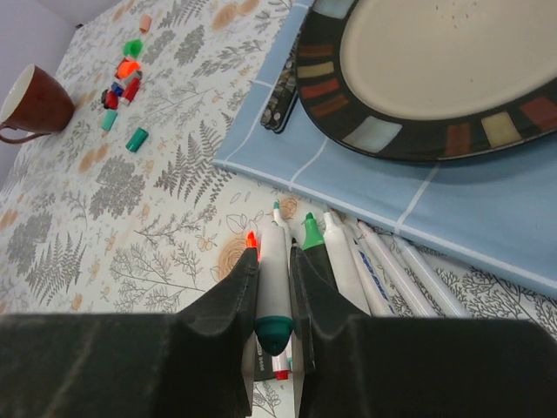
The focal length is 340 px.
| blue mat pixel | column 365, row 186 |
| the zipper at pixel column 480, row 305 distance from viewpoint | no zipper in view |
